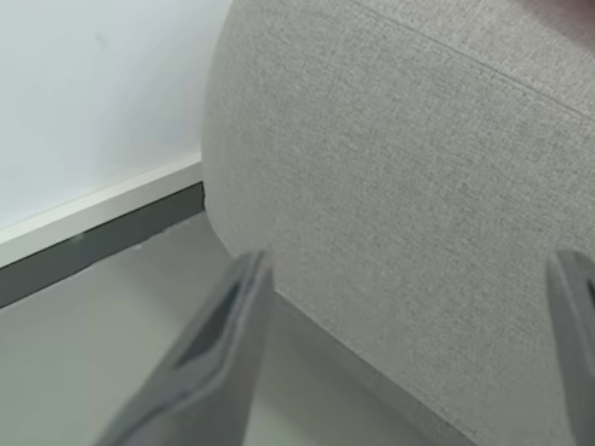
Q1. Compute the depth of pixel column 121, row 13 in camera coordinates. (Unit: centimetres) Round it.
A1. Around 54 centimetres.

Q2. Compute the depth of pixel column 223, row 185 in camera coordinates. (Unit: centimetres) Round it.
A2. Around 48 centimetres.

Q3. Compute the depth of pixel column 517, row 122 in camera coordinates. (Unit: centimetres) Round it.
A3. Around 33 centimetres.

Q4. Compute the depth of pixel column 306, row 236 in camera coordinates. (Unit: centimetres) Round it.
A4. Around 44 centimetres.

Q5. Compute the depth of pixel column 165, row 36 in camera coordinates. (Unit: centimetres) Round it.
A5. Around 57 centimetres.

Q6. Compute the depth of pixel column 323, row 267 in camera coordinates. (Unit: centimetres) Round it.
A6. Around 43 centimetres.

